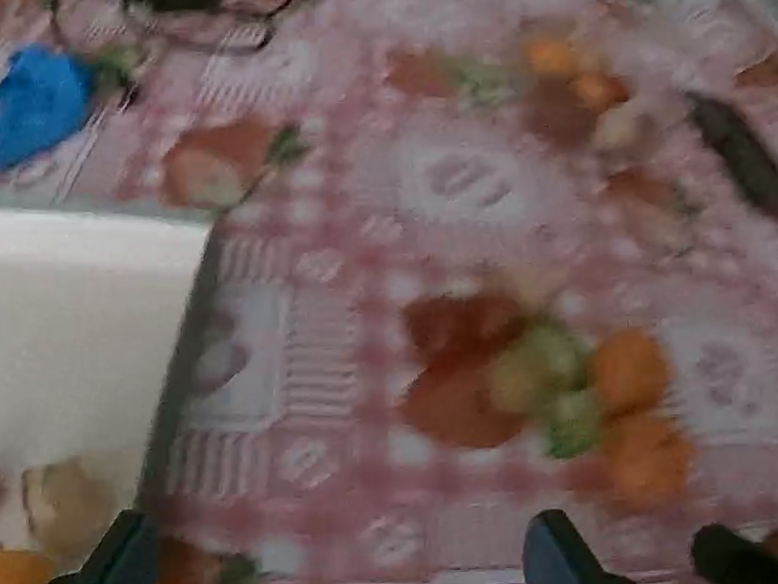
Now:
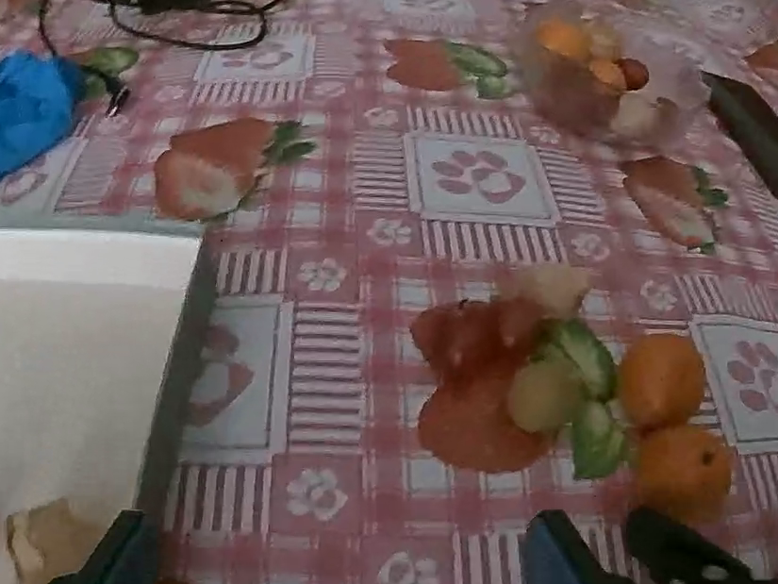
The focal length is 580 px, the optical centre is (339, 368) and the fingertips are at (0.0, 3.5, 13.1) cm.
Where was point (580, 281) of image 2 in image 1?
[557, 281]
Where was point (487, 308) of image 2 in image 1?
[469, 301]
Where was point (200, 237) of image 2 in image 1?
[209, 225]
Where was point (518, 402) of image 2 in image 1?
[496, 388]
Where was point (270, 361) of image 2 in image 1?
[268, 341]
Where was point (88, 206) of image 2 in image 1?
[99, 194]
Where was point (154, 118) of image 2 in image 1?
[164, 114]
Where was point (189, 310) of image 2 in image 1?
[196, 293]
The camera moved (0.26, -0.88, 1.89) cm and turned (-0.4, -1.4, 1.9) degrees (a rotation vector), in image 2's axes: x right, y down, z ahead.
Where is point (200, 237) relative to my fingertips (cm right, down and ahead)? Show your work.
Match in image 1: (209, 225)
Lens distortion: small
With the camera's turn undone = (209, 225) rotated by (0.4, 1.4, -1.9) degrees = (219, 226)
Shift in x = 219 - 200 = 19 px
Pixels from centre = 219 - 339 = -120 px
Depth = (focal length * move right - pixels from centre * move ahead) / shift = (580 * 0.26 - (-120) * 1.89) / 19 = (150.8 - (-226.8)) / 19 = 377.6 / 19 = 19.9 cm
Right of the camera ~ -5.0 cm
Down from the camera ~ -4.7 cm
Offset = (right, down, depth) - fingertips = (-5.0, -4.7, 19.9) - (0.0, 3.5, 13.1) = (-5.0, -8.2, 6.8) cm
Between the fingers? no
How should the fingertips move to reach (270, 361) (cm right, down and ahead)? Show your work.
Match in image 1: (268, 341)
Lens distortion: small
With the camera's turn undone = (268, 341) rotated by (0.4, 1.4, -1.9) degrees = (281, 339)
Shift in y = 339 - 361 = -22 px
Pixels from centre = 339 - 368 = -29 px
Depth = (focal length * move down - pixels from centre * move ahead) / shift = (580 * (-0.88) - (-29) * 1.89) / (-22) = (-510.4 - (-54.81)) / (-22) = -455.59 / (-22) = 20.7 cm
Right of the camera = (x - centre x) * depth / focal length = (270 - 339) * 20.7 / 580 = -2.5 cm
Down from the camera = (y - centre y) * depth / focal length = (361 - 368) * 20.7 / 580 = -0.2 cm
Offset = (right, down, depth) - fingertips = (-2.5, -0.2, 20.7) - (0.0, 3.5, 13.1) = (-2.5, -3.7, 7.6) cm
Between the fingers? no
